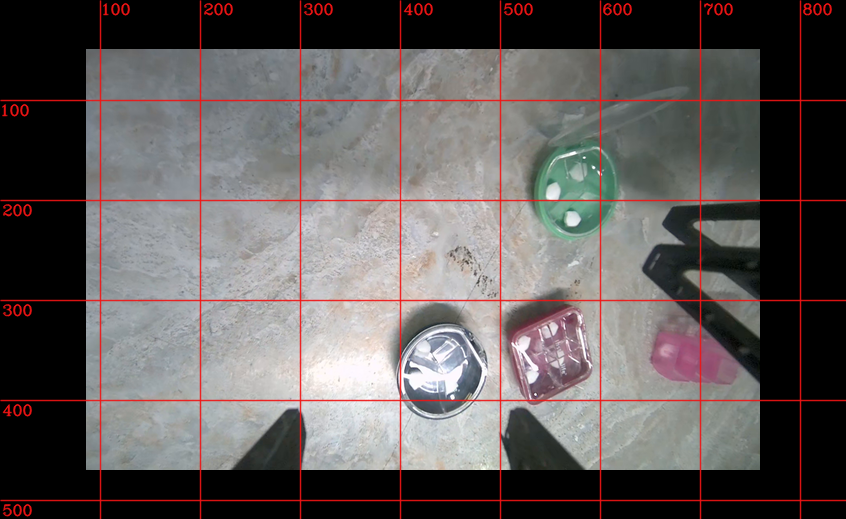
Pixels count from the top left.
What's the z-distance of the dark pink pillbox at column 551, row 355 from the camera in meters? 0.251 metres
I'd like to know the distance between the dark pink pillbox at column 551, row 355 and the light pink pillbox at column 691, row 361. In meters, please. 0.154 metres
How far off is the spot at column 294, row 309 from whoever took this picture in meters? 0.206 metres
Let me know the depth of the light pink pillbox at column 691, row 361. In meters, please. 0.289 metres
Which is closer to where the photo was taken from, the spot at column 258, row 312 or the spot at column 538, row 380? the spot at column 258, row 312
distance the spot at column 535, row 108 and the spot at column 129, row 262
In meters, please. 0.315 metres
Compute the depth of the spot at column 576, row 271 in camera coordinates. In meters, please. 0.266 metres
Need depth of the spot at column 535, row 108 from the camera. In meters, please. 0.234 metres
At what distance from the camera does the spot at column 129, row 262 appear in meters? 0.175 metres
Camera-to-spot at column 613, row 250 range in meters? 0.273 metres
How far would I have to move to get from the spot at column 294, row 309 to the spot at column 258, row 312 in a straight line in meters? 0.025 metres
